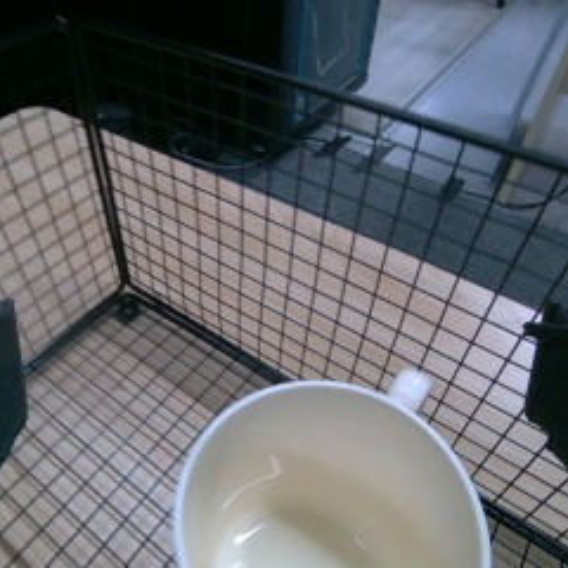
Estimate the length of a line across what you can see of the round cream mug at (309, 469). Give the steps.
Physical span ≈ 7.9 cm
Edges: (183, 469), (465, 469)
Span in the image = 465 − 183 = 282 px
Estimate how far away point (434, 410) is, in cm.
26.0
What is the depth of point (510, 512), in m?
0.220
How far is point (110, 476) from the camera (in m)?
0.240
